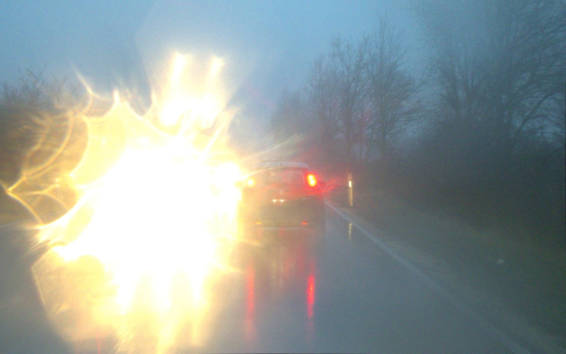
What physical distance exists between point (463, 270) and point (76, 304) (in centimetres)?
628

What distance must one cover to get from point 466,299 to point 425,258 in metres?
4.49

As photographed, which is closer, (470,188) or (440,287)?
(440,287)

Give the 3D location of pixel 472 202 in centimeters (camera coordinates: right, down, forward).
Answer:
(540, 81, 2853)

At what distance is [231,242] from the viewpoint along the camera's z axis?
1792 cm

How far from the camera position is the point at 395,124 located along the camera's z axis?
165 feet

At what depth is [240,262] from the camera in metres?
18.1

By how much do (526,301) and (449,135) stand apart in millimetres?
22864

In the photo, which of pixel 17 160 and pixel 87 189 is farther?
pixel 17 160

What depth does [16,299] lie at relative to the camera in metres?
10.7

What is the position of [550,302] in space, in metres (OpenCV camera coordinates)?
(3.10, 1.47, 11.63)

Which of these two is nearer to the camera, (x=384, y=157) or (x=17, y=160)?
(x=17, y=160)

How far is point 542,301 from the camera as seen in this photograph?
11.7 meters

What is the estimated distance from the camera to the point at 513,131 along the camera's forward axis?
27.0 m

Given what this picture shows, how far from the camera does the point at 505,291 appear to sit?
12.0 meters

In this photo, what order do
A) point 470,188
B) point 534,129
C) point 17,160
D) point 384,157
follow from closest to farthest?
point 534,129
point 470,188
point 17,160
point 384,157

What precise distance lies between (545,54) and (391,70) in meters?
26.0

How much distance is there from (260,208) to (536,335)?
372 inches

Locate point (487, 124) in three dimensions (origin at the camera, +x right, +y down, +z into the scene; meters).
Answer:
(5.51, -1.30, 27.01)

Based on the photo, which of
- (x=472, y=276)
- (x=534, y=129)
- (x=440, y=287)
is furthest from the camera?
(x=534, y=129)

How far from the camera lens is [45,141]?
45.9 m

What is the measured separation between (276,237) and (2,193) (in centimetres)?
1763

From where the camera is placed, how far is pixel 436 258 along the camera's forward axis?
52.0 feet
